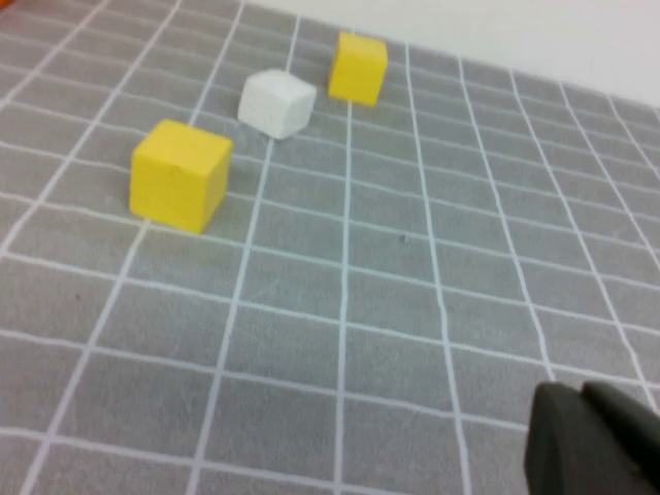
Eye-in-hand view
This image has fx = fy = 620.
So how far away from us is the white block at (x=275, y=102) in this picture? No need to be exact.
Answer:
15 in, roughly.
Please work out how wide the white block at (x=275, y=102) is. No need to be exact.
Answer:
Maybe 2 in.
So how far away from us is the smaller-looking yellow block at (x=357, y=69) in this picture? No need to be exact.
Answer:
The smaller-looking yellow block at (x=357, y=69) sits about 18 in away.
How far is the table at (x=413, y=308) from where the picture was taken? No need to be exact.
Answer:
Its depth is about 12 in.
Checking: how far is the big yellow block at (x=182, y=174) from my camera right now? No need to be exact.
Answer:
11 in.
